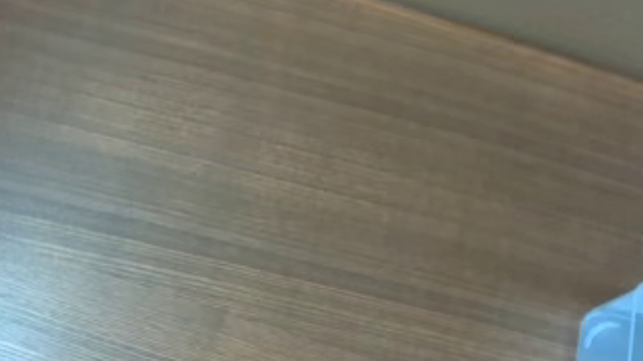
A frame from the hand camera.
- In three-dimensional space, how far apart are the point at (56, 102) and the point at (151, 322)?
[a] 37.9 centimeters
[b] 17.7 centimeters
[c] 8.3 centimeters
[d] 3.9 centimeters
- [b]
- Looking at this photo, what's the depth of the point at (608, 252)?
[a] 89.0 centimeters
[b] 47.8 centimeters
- [b]
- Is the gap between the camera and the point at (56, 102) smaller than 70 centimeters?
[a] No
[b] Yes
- [b]
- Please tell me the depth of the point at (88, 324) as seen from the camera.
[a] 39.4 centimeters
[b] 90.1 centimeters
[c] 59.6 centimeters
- [a]
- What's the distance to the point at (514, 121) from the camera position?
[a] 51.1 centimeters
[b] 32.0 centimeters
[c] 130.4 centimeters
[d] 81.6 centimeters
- [a]
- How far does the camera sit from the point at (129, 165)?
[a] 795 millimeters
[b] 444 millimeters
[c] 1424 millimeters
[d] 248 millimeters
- [b]
